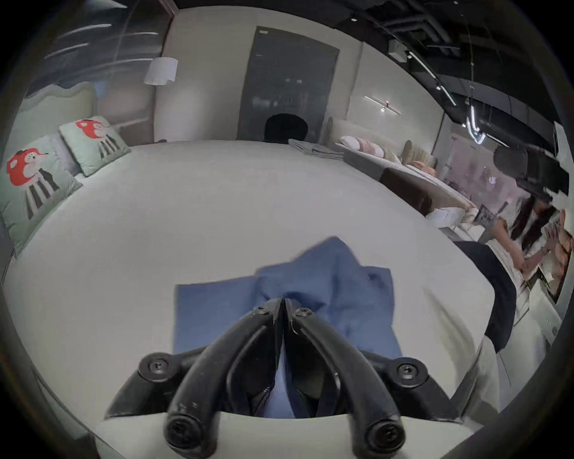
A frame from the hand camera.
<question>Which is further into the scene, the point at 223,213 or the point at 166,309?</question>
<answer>point at 223,213</answer>
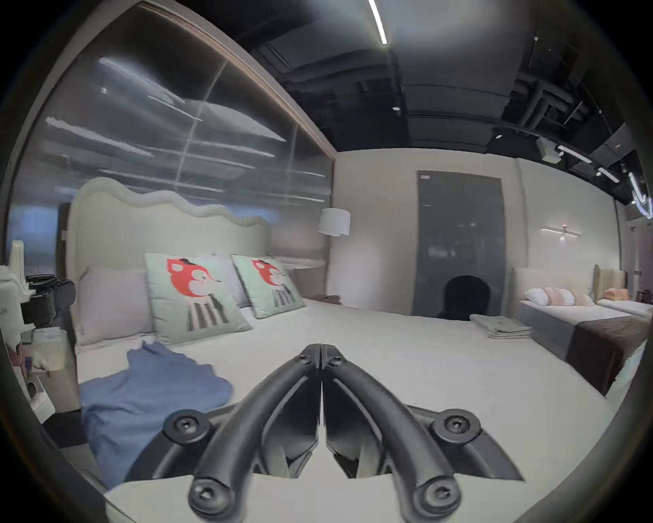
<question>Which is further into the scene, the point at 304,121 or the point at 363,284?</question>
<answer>point at 363,284</answer>
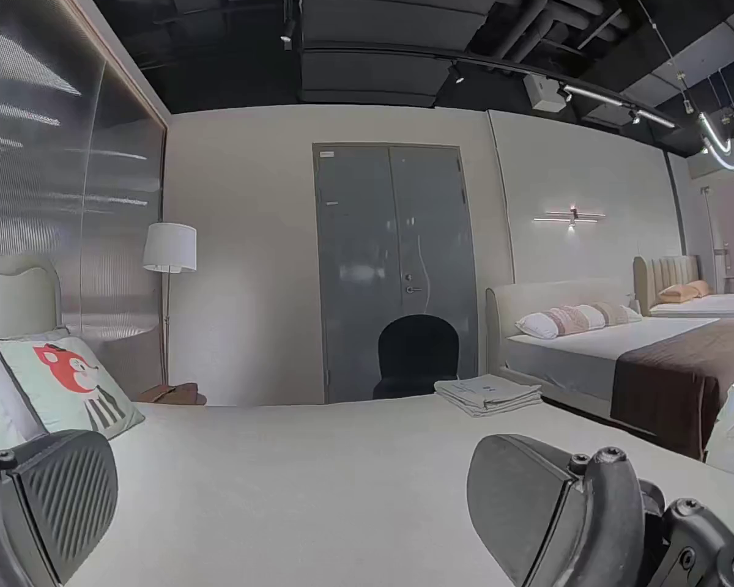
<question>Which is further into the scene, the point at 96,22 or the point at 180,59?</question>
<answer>point at 180,59</answer>
